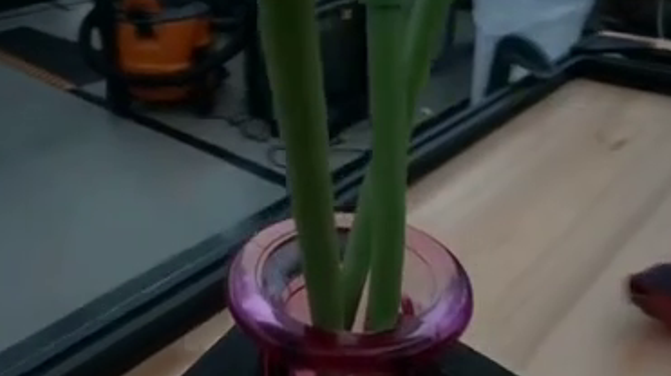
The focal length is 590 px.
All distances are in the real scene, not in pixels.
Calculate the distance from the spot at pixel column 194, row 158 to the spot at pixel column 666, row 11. It's about 7.1ft.
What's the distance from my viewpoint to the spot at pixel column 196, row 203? About 6.2ft.
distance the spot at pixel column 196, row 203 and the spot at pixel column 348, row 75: That's roughly 2.7ft.
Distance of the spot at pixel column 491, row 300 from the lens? It's roughly 1.0ft from the lens.
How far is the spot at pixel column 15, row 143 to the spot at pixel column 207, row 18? About 3.1ft, straight-line.
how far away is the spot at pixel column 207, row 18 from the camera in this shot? Depth: 8.2ft.
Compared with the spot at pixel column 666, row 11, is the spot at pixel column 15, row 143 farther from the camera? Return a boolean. false
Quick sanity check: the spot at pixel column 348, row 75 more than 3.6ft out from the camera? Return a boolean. true
